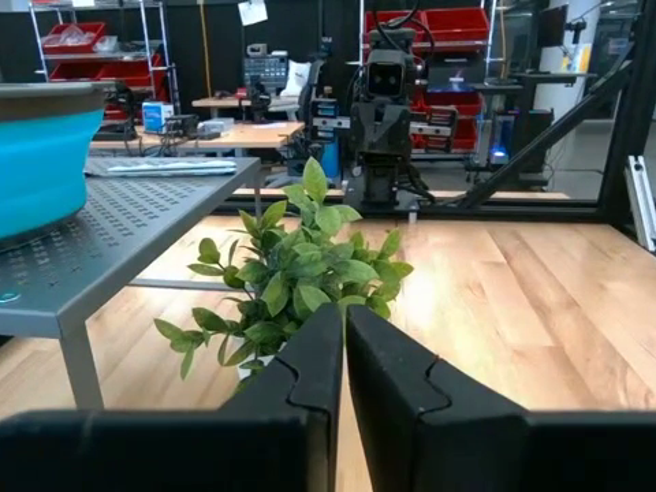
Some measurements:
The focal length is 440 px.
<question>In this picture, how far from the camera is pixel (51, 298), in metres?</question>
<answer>Pixel (51, 298) sits 0.181 m from the camera.</answer>
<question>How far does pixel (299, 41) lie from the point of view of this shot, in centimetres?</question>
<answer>From the lens, pixel (299, 41) is about 410.8 cm away.</answer>
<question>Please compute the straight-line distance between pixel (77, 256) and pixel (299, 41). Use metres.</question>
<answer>The distance from pixel (77, 256) to pixel (299, 41) is 4.326 m.</answer>
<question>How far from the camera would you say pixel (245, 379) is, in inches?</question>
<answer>From the lens, pixel (245, 379) is about 10.9 in away.</answer>
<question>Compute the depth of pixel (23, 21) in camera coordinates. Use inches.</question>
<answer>Pixel (23, 21) is at a depth of 167.5 in.</answer>
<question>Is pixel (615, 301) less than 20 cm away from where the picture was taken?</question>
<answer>Nope</answer>
